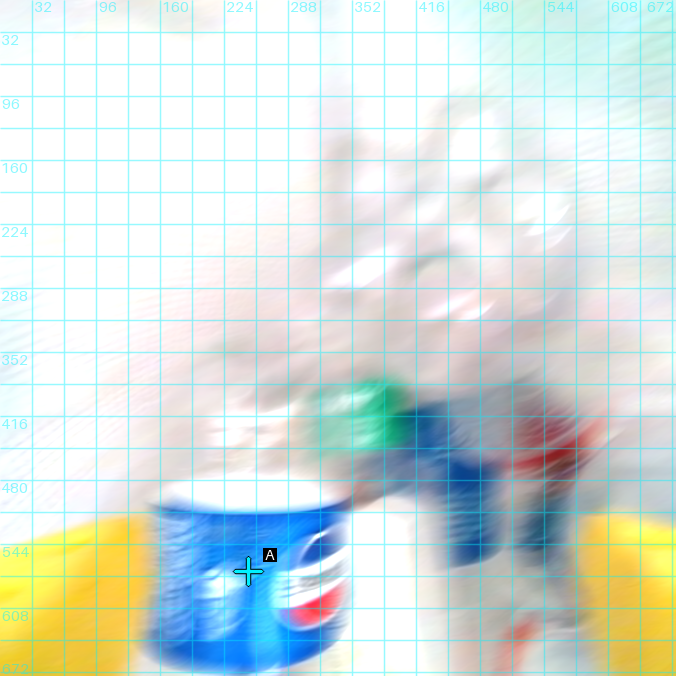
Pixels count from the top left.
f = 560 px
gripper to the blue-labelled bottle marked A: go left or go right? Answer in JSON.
{"result": "left"}
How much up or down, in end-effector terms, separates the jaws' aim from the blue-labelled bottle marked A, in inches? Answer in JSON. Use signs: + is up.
{"up_in": -2.0}
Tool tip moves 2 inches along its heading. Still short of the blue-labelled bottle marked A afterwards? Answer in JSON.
{"result": false}
